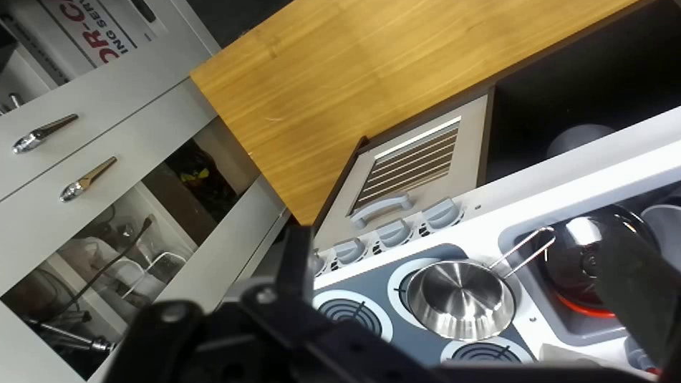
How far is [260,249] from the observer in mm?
1448

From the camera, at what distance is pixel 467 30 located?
3.149ft

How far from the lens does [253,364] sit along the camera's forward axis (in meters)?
0.117

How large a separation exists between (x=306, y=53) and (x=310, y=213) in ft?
1.369

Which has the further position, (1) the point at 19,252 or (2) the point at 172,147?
(2) the point at 172,147

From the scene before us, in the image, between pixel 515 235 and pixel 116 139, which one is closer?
pixel 515 235

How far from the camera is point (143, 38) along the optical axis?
147.2 centimetres

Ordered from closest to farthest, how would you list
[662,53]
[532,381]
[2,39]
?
[532,381]
[662,53]
[2,39]

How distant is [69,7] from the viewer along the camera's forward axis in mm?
1300

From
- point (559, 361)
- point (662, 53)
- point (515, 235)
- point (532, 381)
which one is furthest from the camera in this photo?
point (662, 53)

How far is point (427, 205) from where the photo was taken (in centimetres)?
71.3

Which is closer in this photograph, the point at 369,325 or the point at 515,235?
the point at 515,235

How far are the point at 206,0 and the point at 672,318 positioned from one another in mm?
1617

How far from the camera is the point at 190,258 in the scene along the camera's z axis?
1.228 metres

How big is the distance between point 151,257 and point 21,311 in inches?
14.01

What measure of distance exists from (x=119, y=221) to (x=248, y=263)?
1.098 feet

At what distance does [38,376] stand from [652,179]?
90.2 centimetres

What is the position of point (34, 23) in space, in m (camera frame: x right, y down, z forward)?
(-0.682, -0.377, 1.196)

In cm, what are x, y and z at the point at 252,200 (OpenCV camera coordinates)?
(-24.8, 2.4, 149.9)

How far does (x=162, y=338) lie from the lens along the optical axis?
0.332 ft

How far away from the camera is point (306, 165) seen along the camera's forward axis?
4.082 feet

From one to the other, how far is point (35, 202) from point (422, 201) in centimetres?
68.3

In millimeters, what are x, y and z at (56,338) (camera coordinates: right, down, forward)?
(-498, 258, 948)
